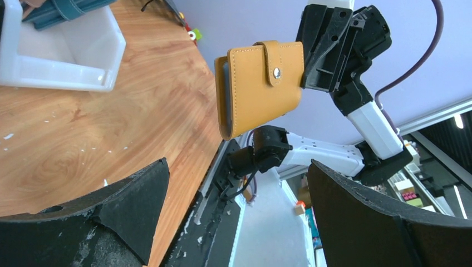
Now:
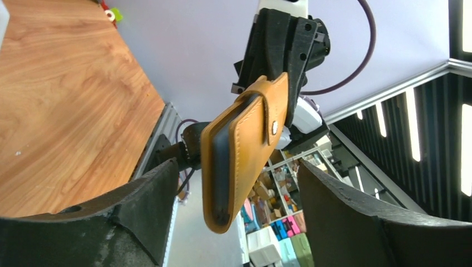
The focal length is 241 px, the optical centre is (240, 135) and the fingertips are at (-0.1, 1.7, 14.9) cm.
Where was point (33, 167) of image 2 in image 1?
[134, 159]
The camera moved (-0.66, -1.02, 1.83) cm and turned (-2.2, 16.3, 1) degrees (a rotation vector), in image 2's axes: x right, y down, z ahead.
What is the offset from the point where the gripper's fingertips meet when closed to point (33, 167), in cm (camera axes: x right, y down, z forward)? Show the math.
Match in image 1: (134, 159)
Lens distortion: small
Corrected for the turn = (134, 159) rotated by (2.2, -16.3, -1) degrees = (39, 156)
Parallax in y = 156 − 167 = -11 px
Pixels from centre = 156 − 135 = 21 px
Depth = (focal length × move down − pixels from centre × move ahead) / parallax = (241 × (-1.02) − 21 × 1.83) / (-11) = (-245.82 − 38.43) / (-11) = -284.25 / (-11) = 25.8 cm
Right of the camera ≈ -22.5 cm
Down from the camera ≈ 3.4 cm
From the fingertips = (right, down, depth) − fingertips = (-22.5, 3.4, 25.8) − (-0.1, 1.7, 14.9) = (-22.4, 1.7, 10.9) cm
Would the fingertips close on that exact spot? no
